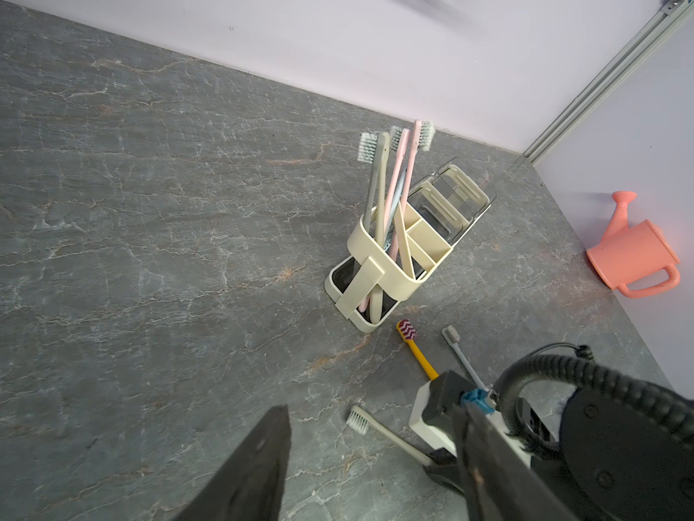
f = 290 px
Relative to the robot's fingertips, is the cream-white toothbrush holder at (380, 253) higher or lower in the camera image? The cream-white toothbrush holder at (380, 253) is higher in the camera image.
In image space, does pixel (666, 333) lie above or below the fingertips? Pixel (666, 333) appears above the fingertips in the picture.
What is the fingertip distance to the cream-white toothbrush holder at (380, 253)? 16.8 centimeters away.
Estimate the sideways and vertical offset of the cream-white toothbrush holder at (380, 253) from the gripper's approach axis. Move the gripper 1.1 centimeters to the right and 2.4 centimeters down.
